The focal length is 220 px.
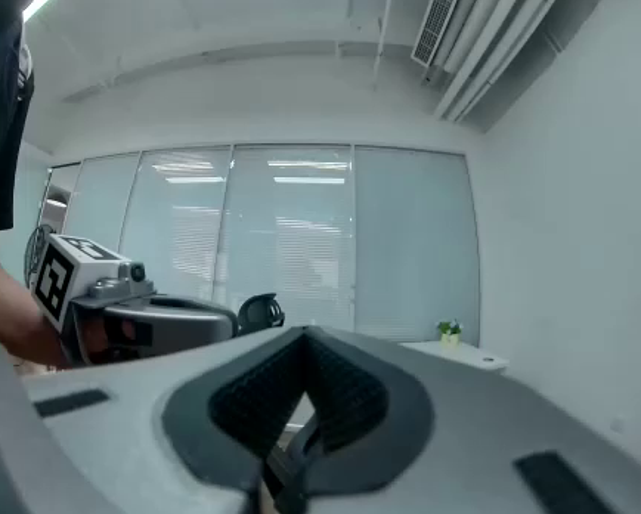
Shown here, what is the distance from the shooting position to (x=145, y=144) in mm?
1705

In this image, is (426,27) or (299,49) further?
(299,49)

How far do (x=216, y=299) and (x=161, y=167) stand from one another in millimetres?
1337

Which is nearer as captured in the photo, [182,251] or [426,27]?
[426,27]

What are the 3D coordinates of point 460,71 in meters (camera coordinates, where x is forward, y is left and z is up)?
(1.170, -1.093, 1.365)

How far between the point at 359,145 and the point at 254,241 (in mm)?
1192

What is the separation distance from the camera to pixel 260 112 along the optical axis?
5.693 ft

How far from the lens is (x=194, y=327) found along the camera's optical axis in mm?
145

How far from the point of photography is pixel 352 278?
1.681m

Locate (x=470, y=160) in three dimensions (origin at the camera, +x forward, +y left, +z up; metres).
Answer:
(1.702, -1.401, 0.847)

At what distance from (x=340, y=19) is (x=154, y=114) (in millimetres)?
2107

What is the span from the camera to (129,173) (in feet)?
5.560

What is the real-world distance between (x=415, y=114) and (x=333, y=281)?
1.720 m

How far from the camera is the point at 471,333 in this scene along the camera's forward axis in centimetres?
163.9

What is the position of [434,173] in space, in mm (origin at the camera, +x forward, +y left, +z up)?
(1717, -1005, 699)

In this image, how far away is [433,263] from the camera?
1678 mm

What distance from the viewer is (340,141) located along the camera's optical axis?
1.727m

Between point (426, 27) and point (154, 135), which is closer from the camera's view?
point (426, 27)

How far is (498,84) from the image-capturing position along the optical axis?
132.8 cm

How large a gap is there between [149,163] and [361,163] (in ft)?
6.623

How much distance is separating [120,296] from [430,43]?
6.732 ft
